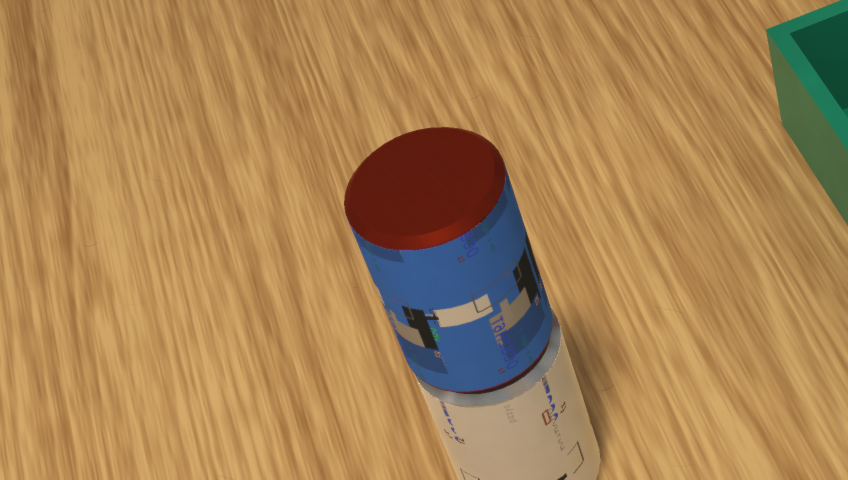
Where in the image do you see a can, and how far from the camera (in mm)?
[450, 258], 837 mm

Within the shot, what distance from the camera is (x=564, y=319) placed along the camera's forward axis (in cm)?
107.0

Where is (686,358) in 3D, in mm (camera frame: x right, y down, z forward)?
(140, 63, 1030)

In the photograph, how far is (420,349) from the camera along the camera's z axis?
0.889m

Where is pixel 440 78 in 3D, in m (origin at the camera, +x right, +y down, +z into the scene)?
(0.011, -0.103, 1.232)

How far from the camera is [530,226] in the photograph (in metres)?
1.124

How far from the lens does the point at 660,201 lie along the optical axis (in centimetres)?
111.1

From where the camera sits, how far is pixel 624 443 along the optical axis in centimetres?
100.3

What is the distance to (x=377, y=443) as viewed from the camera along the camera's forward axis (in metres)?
1.045

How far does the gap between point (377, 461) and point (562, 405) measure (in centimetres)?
14.4

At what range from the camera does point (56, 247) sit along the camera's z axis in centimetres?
121.7

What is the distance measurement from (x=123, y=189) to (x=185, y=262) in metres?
0.089

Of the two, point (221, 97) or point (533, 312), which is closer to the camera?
point (533, 312)

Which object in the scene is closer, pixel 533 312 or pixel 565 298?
pixel 533 312

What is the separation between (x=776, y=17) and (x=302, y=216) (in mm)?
317

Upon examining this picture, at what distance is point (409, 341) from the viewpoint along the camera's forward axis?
891 mm

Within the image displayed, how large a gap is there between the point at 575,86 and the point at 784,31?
16.5cm

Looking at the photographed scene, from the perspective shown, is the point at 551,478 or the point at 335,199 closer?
the point at 551,478
